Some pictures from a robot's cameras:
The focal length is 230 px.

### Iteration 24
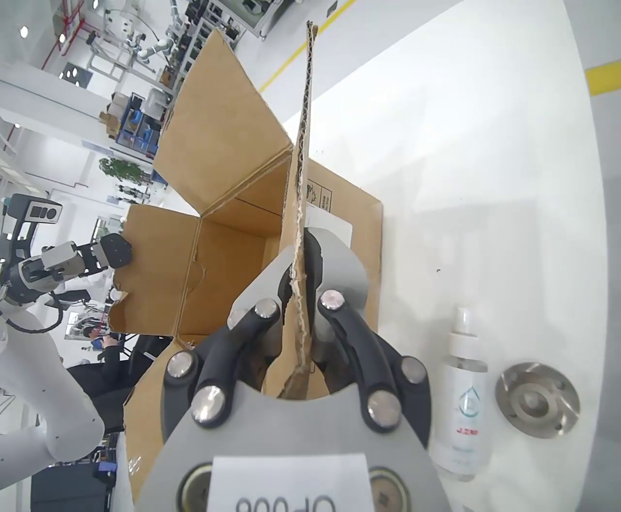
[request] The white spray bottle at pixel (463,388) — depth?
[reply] Roughly 184 millimeters.
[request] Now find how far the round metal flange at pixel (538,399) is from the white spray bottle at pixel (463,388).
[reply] Around 51 millimeters, point to point.
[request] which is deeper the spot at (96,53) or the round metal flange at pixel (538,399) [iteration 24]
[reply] It's the spot at (96,53).
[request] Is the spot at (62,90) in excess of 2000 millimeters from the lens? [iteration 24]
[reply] yes

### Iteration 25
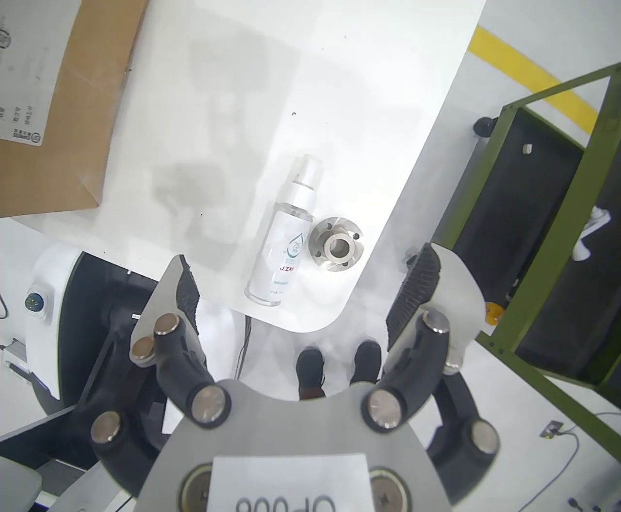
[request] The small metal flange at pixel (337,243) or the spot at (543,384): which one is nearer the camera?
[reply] The small metal flange at pixel (337,243) is nearer the lens.
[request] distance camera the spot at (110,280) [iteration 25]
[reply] 639 millimeters, roughly.

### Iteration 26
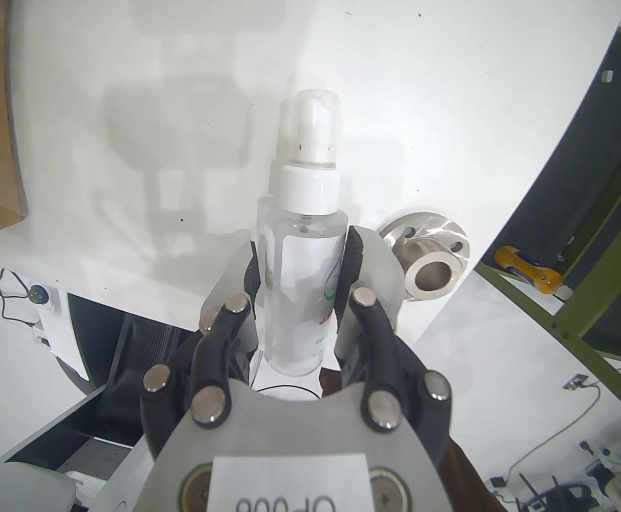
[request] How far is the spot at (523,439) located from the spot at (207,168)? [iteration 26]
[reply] roughly 2354 millimeters
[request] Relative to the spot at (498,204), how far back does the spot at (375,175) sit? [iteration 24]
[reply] 129 millimeters farther.
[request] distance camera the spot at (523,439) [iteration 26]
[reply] The camera is 1347 millimeters from the spot at (523,439).
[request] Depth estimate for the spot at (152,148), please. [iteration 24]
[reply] 4893 millimeters or so.
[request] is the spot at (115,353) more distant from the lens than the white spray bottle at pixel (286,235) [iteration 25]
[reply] yes
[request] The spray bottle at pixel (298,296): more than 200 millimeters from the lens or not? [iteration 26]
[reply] no
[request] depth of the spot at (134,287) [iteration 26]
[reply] Somewhere near 162 millimeters.
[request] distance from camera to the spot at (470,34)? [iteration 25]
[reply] About 202 millimeters from the camera.
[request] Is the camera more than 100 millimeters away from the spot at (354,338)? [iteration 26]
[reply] no
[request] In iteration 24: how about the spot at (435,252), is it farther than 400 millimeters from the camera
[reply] no
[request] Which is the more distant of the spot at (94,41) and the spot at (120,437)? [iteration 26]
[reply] The spot at (120,437) is further.
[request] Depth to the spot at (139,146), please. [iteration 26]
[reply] Looks like 122 millimeters.
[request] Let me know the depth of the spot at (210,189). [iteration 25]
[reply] The spot at (210,189) sits about 236 millimeters away.
